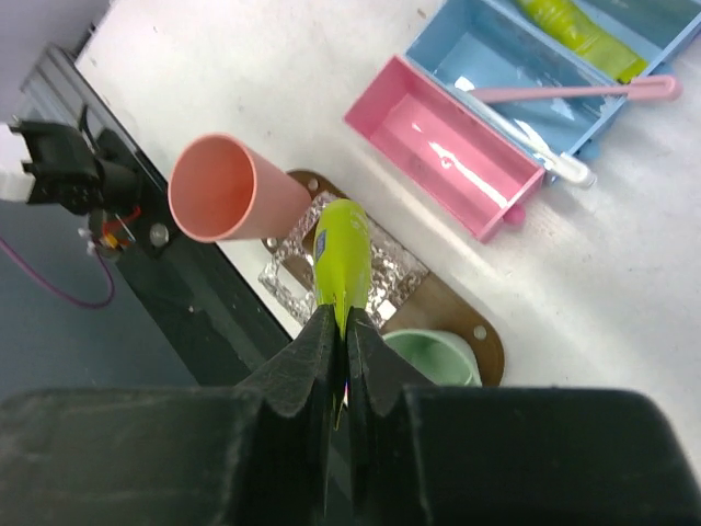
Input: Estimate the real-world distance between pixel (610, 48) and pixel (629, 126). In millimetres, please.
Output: 67 millimetres
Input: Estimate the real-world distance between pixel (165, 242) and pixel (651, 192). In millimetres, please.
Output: 528 millimetres
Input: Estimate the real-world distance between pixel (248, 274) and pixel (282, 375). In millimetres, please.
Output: 440 millimetres
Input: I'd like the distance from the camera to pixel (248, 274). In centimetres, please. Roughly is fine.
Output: 51 centimetres
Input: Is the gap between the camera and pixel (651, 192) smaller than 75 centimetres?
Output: yep
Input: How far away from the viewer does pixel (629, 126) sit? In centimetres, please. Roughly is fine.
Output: 37 centimetres
